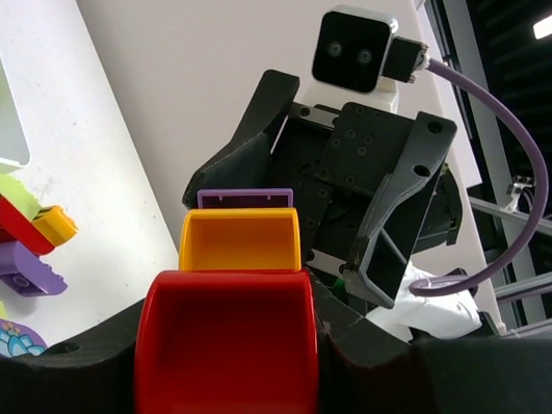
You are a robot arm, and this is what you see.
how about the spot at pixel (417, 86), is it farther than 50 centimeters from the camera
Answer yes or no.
yes
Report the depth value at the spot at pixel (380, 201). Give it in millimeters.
The camera is 176 millimeters from the spot at pixel (380, 201).
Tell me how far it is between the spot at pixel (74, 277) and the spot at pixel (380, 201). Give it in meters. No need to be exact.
That's roughly 0.38 meters.
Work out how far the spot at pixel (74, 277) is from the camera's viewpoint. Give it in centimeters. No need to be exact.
43 centimeters from the camera.
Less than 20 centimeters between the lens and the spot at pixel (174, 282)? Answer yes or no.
yes
